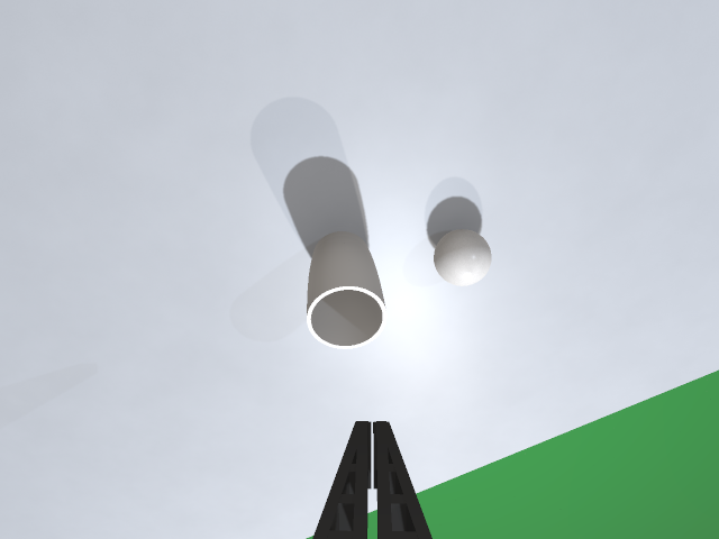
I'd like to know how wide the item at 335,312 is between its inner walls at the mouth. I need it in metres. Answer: about 0.044 meters
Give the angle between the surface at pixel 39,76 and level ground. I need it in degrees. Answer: about 0 deg
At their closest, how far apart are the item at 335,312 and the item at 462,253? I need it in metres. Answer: about 0.042 meters
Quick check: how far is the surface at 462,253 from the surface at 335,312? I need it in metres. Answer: about 0.095 meters
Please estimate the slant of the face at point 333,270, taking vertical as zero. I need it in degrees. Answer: about 1 deg
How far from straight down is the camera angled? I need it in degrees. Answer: about 34 deg
